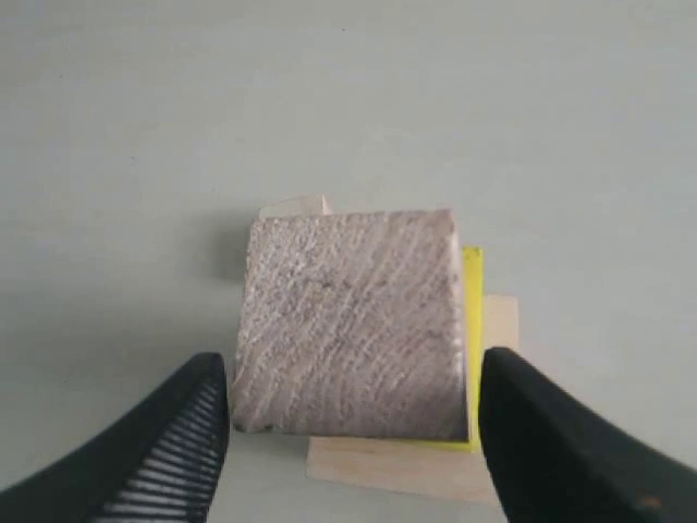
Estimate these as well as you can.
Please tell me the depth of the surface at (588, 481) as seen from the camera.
2.8 inches
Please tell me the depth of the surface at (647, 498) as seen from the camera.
2.5 inches
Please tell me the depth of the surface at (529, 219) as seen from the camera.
12.6 inches
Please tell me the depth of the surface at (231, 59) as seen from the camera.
17.3 inches
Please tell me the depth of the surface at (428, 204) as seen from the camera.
13.5 inches
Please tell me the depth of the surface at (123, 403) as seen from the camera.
13.8 inches
